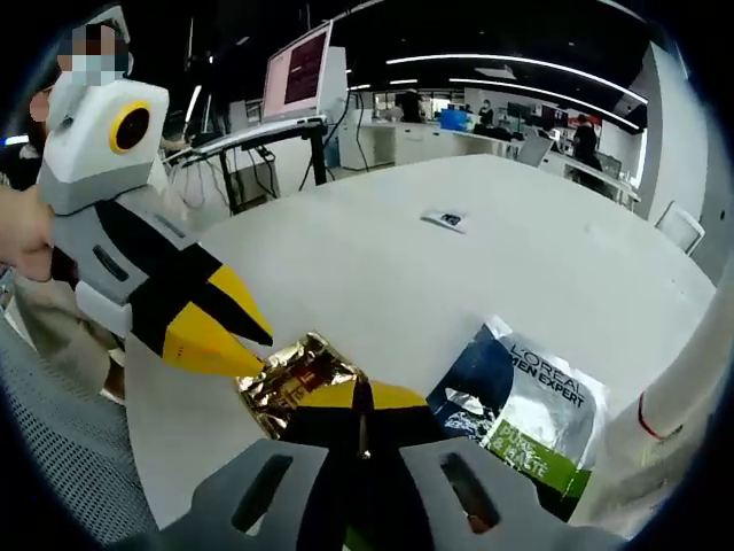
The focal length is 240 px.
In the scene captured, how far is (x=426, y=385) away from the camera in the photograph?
12.2 cm

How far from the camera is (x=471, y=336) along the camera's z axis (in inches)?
5.72

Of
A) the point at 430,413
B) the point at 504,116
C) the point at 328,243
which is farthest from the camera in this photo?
the point at 504,116

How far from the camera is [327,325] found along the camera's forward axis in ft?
0.530

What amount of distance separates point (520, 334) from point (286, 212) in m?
0.320

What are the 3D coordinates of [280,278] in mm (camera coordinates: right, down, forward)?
(-73, 2, 206)

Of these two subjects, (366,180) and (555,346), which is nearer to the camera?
(555,346)

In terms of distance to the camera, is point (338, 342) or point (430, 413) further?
point (338, 342)

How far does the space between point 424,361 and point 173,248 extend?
162 millimetres

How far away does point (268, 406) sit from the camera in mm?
113

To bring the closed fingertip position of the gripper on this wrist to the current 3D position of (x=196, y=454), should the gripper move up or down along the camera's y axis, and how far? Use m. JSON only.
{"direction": "down", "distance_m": 0.043}

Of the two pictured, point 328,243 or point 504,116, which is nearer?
point 328,243

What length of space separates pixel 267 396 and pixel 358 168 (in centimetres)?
363.1

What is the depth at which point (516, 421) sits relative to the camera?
9.0 centimetres

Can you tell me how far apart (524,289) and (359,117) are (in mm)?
3482

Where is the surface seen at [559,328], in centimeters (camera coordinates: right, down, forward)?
(15.0, 4.0, 13.9)

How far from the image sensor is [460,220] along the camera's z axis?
0.285 meters

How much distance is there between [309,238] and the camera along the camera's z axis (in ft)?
0.863

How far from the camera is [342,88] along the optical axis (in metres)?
3.387

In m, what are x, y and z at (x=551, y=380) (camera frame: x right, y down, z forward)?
(0.114, 0.063, 0.104)

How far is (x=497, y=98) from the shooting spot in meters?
3.587

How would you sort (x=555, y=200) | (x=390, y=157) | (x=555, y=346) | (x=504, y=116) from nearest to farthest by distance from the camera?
(x=555, y=346)
(x=555, y=200)
(x=390, y=157)
(x=504, y=116)

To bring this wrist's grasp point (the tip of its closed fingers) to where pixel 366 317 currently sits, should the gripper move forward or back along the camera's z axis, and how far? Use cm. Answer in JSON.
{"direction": "forward", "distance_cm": 3.8}

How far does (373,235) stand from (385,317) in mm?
119

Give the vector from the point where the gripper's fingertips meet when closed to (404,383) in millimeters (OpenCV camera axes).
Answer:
(11, 4, -4)

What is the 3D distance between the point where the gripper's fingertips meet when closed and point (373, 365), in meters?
0.010

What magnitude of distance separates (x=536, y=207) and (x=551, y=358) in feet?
1.099
